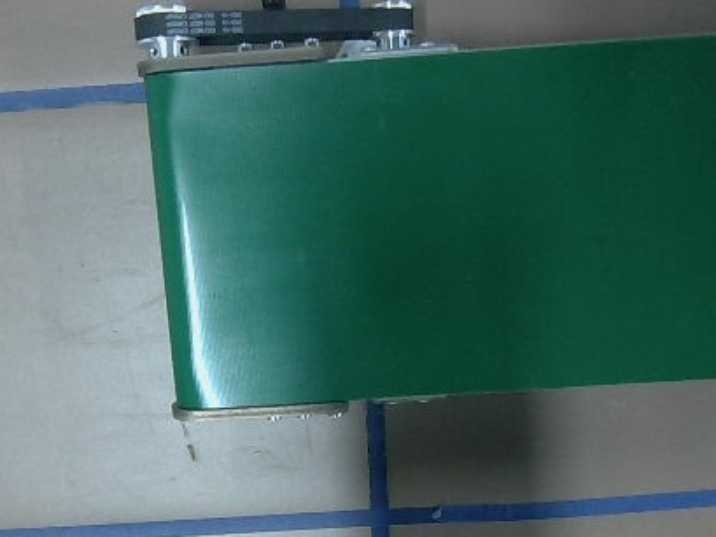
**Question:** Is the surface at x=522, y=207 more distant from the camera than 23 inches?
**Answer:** No

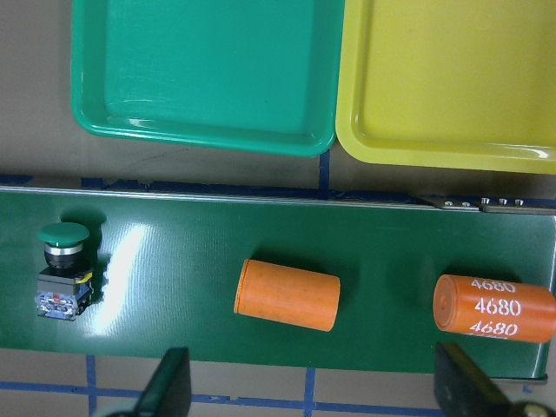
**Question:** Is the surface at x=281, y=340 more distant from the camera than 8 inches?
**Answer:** Yes

